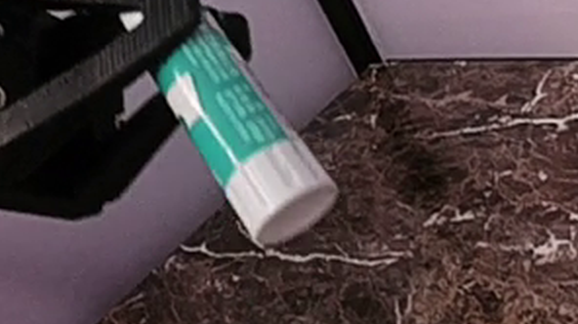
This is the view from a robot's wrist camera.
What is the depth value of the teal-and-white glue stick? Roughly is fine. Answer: 6 in
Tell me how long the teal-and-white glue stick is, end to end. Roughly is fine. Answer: 2 in
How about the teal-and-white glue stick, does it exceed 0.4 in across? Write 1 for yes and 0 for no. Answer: 1
